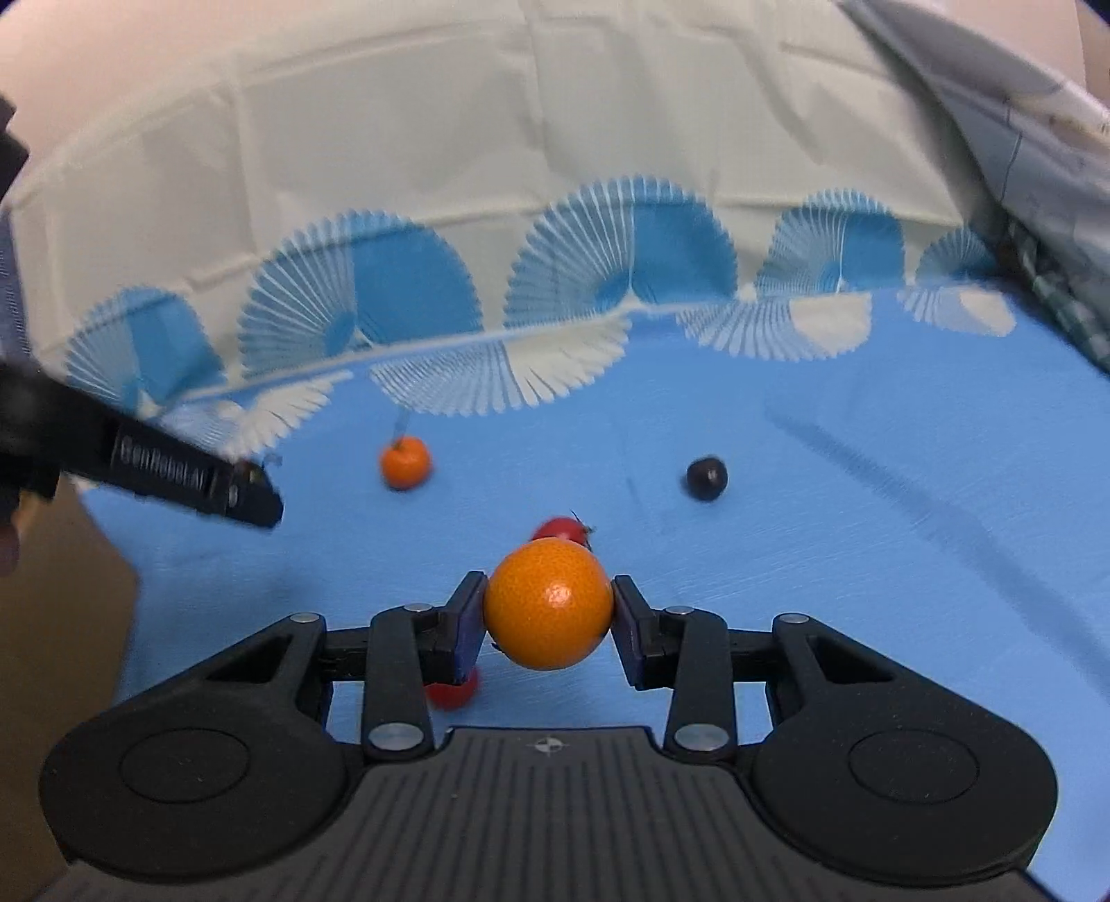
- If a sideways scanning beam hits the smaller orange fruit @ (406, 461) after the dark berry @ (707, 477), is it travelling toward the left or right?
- left
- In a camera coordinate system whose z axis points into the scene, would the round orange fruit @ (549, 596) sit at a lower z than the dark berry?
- yes
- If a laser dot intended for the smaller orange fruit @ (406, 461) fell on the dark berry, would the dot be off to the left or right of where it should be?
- right
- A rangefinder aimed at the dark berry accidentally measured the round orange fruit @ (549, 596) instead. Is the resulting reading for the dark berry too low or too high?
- too low
